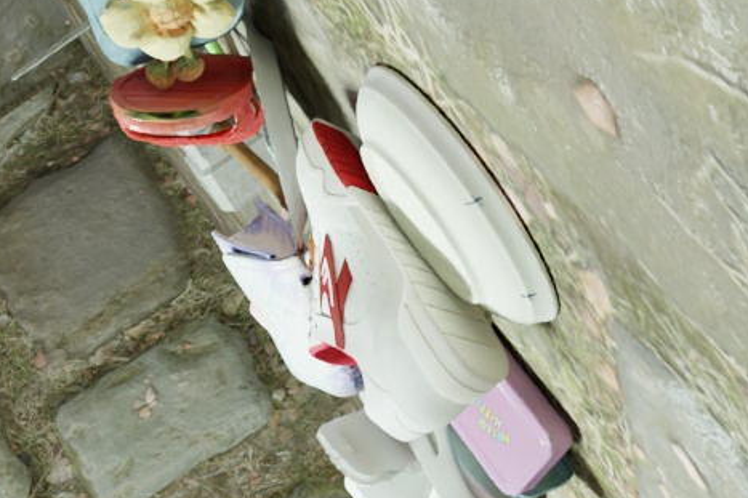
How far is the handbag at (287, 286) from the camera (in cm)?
127.6
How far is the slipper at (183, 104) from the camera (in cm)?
109.2
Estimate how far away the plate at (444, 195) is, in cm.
86.5
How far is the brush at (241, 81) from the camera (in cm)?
123.9
